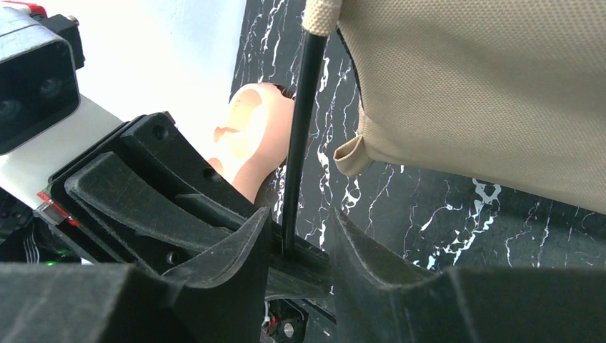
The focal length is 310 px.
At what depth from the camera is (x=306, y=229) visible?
0.461 m

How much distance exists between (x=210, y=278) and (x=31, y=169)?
0.118 m

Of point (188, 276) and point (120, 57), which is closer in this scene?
point (188, 276)

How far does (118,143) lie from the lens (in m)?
0.144

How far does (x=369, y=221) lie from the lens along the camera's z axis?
38.1cm

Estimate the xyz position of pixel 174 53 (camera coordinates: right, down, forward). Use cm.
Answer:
(-26.8, -25.3, 63.9)

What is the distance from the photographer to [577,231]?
23.8cm

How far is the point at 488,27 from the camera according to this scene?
8.7 cm

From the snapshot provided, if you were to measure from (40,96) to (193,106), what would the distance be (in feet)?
1.923

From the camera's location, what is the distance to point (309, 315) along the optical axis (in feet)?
1.449

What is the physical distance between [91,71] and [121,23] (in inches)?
4.20

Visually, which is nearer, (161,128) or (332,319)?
(161,128)

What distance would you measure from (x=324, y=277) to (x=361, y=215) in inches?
9.76

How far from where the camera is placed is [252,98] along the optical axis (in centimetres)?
54.7

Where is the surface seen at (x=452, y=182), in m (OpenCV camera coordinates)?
(0.151, 0.008, 0.311)

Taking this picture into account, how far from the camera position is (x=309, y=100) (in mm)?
97
